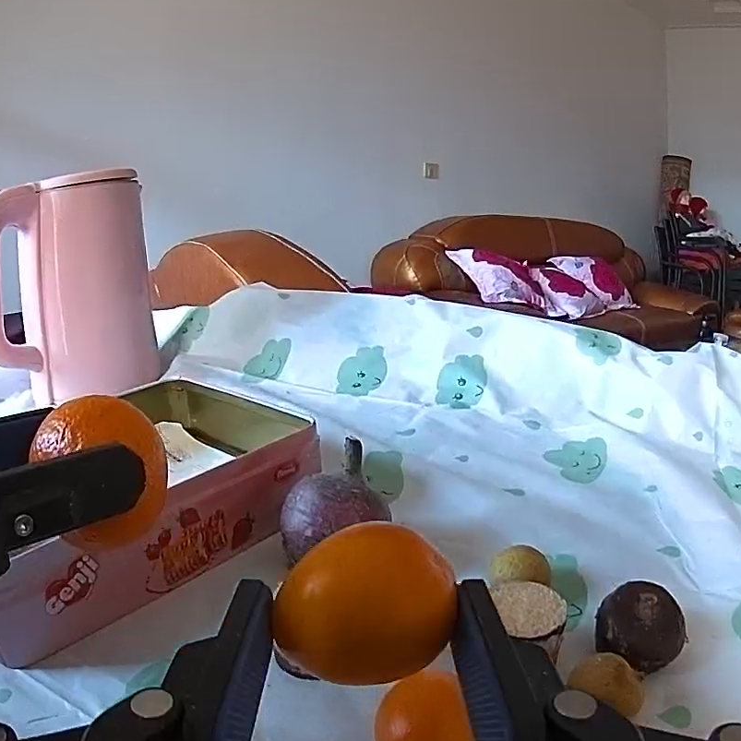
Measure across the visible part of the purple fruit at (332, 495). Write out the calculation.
Physical size ≈ 4.2 cm
Edge pixels: (279, 520), (365, 481)
Size in pixels = √((365 − 279)² + (520 − 481)²) = 94 px
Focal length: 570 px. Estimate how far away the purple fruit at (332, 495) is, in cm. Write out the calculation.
Distance = focal length × physical size / size in pixels = 570 × 4.2 / 94 = 25.5 cm
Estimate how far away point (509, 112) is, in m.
2.936
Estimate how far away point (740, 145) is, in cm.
318.0
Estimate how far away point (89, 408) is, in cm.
15.0
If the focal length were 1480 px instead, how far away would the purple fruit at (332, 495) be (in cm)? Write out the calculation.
Distance = focal length × physical size / size in pixels = 1480 × 4.2 / 94 = 66.1 cm
